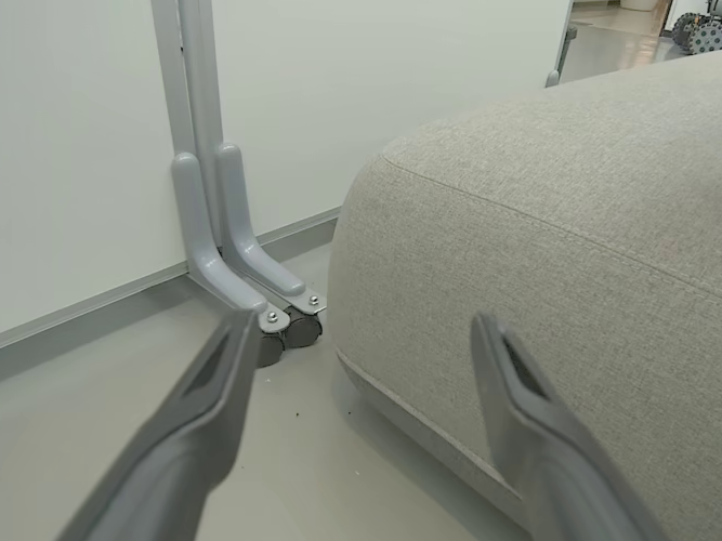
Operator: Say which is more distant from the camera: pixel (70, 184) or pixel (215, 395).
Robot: pixel (70, 184)
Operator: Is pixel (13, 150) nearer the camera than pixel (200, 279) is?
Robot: Yes.
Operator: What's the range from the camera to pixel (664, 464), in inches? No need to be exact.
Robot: 13
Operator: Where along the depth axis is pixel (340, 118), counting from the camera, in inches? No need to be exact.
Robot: 35
